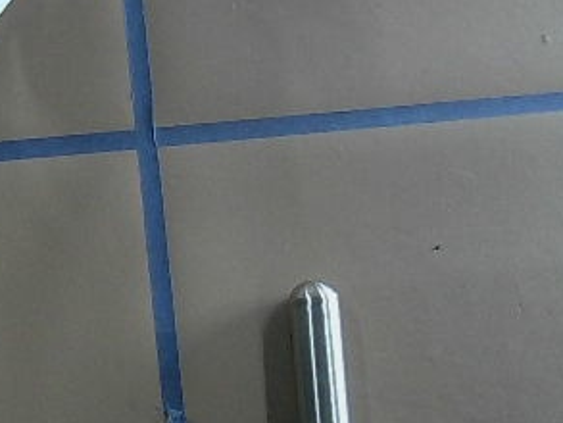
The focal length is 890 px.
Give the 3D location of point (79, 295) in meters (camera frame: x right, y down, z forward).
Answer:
(-0.095, 0.039, 0.413)

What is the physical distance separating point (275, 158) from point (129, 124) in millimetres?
73

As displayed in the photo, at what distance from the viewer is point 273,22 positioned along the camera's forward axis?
0.447 metres

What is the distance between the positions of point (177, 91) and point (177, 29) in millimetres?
31

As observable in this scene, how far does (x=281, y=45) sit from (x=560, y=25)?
14.3 centimetres

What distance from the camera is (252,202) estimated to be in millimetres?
433

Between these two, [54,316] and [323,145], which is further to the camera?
[323,145]

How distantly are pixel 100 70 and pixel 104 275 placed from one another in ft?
0.328

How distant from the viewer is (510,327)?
1.462 ft

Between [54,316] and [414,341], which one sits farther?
[414,341]

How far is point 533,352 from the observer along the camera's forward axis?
0.446 metres

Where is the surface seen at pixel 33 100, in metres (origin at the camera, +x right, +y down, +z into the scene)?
(-0.119, -0.053, 0.421)

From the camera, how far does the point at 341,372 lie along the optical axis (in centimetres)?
41.4

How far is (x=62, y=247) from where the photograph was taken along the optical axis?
415 mm

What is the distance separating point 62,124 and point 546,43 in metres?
0.245

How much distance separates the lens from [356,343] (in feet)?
1.417

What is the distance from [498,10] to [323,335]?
0.620 feet

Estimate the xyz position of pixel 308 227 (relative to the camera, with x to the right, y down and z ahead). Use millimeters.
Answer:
(13, 8, 436)

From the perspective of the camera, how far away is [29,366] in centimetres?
40.5

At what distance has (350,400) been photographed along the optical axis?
0.428 meters
